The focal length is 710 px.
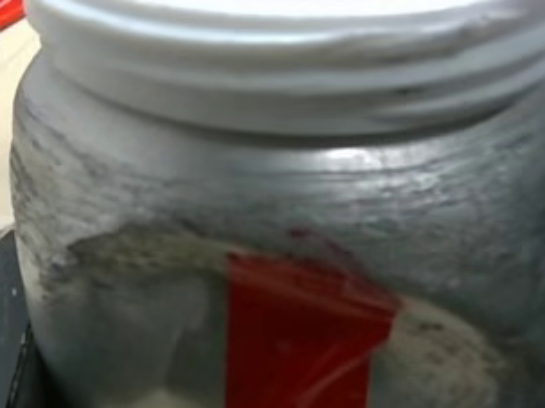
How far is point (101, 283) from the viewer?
0.184 feet

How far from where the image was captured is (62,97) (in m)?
0.056

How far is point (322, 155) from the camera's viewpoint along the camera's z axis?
54 mm

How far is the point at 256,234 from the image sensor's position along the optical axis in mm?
54

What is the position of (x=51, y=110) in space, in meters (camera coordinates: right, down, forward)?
(-0.018, -0.008, 0.056)

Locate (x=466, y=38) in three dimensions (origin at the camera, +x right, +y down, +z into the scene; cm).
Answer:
(1.4, -1.2, 5.2)

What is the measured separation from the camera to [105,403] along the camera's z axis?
61mm

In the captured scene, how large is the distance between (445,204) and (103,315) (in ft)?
0.093

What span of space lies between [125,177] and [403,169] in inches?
0.83

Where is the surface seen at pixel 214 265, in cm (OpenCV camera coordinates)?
(-0.5, 0.5, 5.5)

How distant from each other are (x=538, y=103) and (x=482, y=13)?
1.1cm

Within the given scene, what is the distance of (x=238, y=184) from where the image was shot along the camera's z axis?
0.053 meters

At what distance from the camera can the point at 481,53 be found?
0.174ft

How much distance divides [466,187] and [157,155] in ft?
0.078

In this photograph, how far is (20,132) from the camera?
59 millimetres

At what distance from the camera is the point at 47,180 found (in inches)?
2.23
